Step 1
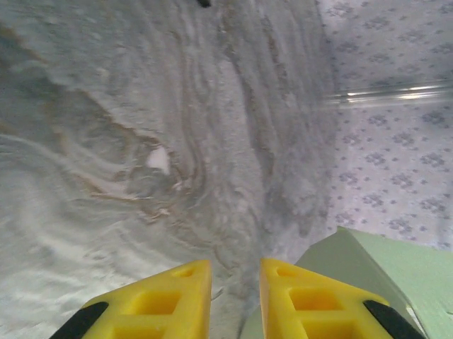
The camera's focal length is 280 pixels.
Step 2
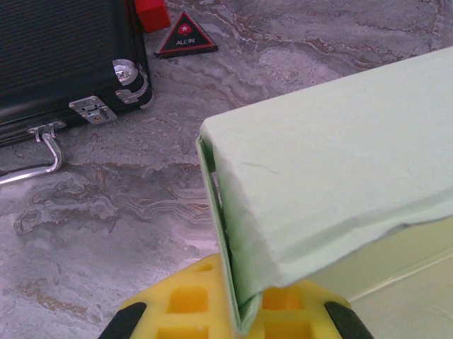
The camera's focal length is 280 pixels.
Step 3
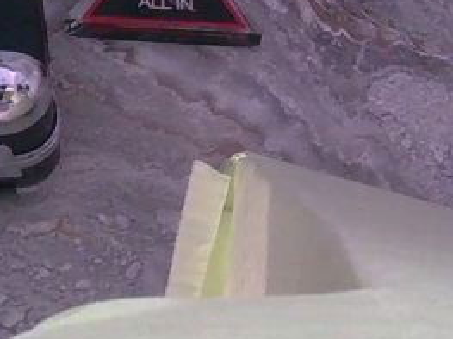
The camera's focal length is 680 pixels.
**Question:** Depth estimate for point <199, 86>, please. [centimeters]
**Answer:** 25 cm.

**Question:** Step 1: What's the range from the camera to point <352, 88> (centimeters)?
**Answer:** 80 cm.

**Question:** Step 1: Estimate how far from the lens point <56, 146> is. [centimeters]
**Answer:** 13 cm.

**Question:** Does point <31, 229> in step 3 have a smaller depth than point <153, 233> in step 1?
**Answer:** No.

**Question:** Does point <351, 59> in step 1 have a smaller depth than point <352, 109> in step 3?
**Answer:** No.

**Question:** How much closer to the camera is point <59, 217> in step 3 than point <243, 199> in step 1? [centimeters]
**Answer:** 8 cm.

